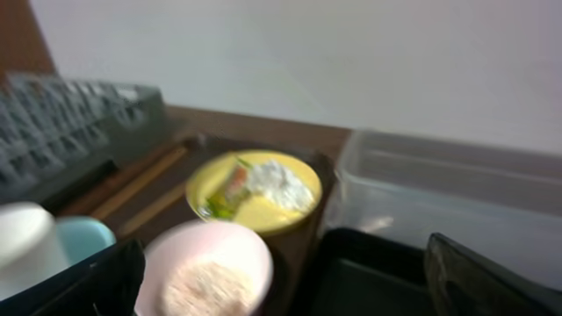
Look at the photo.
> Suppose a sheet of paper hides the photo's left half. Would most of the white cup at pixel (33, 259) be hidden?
Yes
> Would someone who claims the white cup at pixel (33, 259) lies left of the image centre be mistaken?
No
